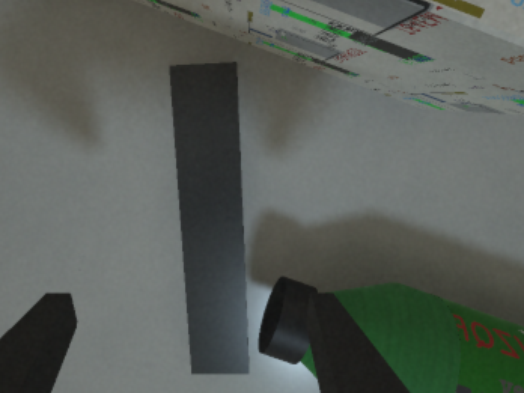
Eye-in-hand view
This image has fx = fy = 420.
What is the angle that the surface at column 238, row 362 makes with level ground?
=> Roughly 0 deg
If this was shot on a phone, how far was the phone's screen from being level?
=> Roughly 13 deg
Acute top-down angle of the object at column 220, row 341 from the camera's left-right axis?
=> Roughly 88 deg
